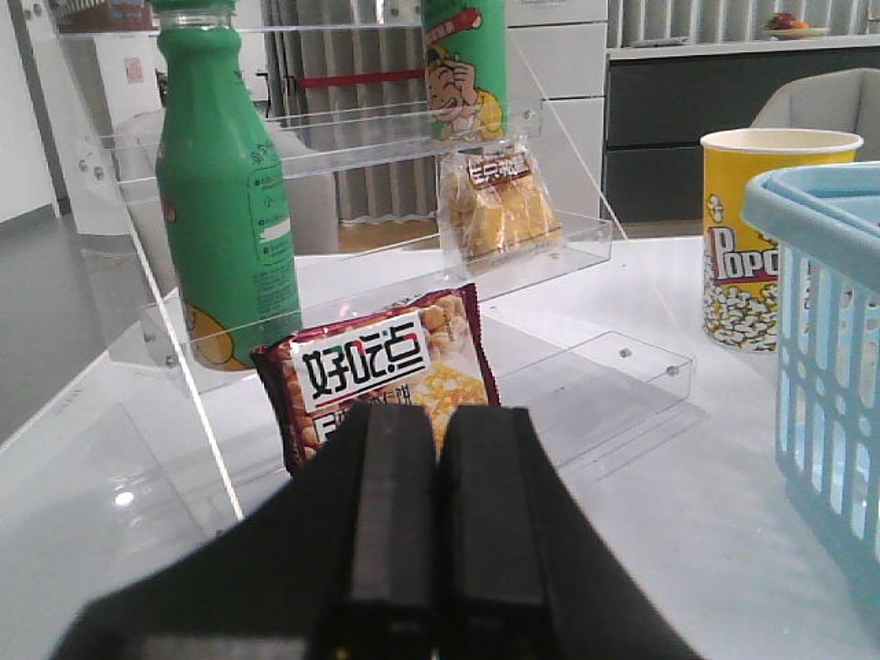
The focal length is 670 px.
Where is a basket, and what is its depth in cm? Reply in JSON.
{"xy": [825, 344], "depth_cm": 33.8}
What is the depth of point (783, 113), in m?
1.60
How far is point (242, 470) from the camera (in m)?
0.47
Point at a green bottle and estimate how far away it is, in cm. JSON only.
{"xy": [226, 206], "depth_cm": 35.0}
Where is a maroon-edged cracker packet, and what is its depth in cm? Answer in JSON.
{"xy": [380, 380], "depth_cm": 37.2}
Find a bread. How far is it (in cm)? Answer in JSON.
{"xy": [499, 204], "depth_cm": 49.3}
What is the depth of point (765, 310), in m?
0.57
